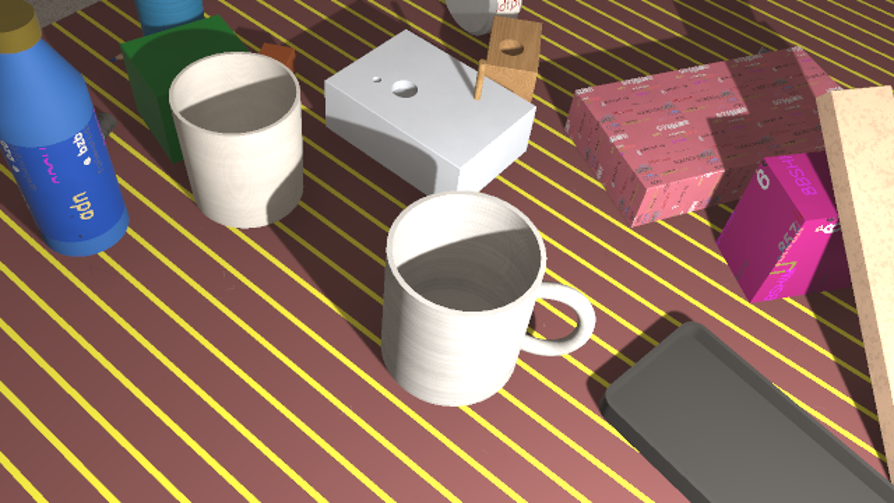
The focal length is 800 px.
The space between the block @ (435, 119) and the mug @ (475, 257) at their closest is 6.8 centimetres.
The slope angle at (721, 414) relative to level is 0°.
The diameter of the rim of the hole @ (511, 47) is 2.0 centimetres.
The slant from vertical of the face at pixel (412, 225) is 0°.
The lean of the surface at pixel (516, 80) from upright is 0°.
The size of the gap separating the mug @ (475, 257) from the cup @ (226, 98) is 10.7 centimetres.
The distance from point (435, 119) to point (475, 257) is 12.4 centimetres.
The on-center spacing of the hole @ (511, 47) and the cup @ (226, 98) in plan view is 22.7 centimetres.
